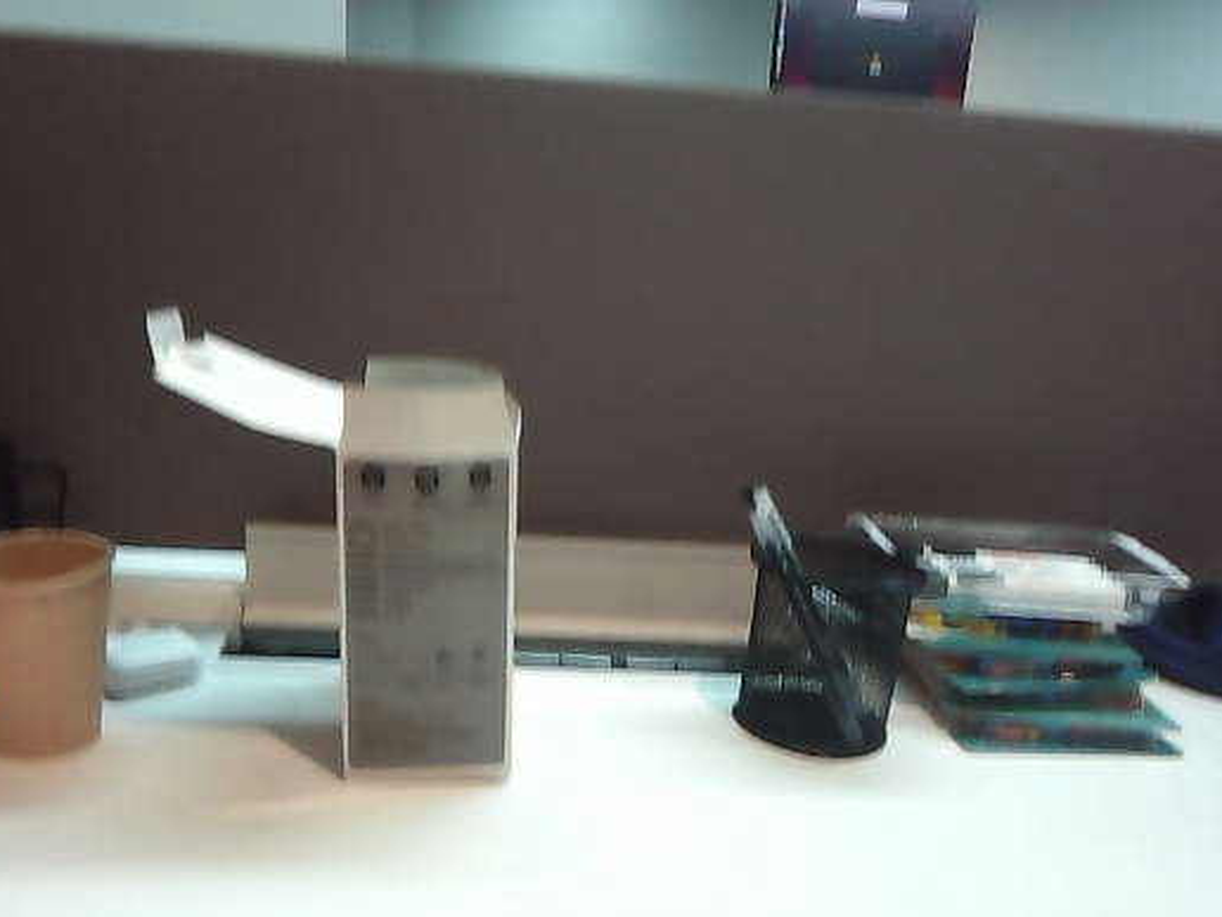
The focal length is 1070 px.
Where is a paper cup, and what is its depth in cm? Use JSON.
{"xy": [24, 586], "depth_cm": 47.4}
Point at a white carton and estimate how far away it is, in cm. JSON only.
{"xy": [420, 439], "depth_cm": 45.6}
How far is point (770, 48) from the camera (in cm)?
280.9
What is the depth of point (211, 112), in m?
0.653
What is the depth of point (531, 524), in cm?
75.5
